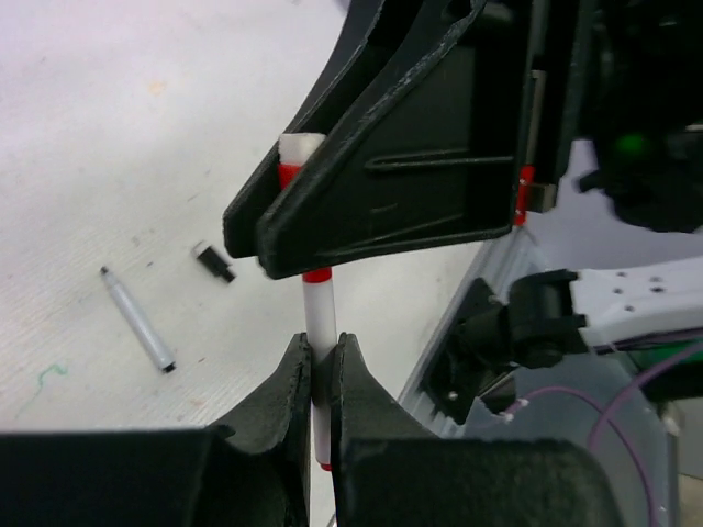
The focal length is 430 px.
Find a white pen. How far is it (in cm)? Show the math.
Position in the image: (155, 346)
Endpoints: (101, 269), (171, 370)
Size in the image = sqrt((171 - 101)**2 + (370 - 269)**2) = 123 px
Real size ~ 8.6 cm
Depth = focal length * real size / size in the image = 430 * 8.6 / 123 = 30.1 cm
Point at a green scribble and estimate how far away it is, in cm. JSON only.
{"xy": [55, 368], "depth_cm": 26.6}
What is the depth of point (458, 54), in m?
0.116
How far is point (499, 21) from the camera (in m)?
0.114
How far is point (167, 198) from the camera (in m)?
0.350
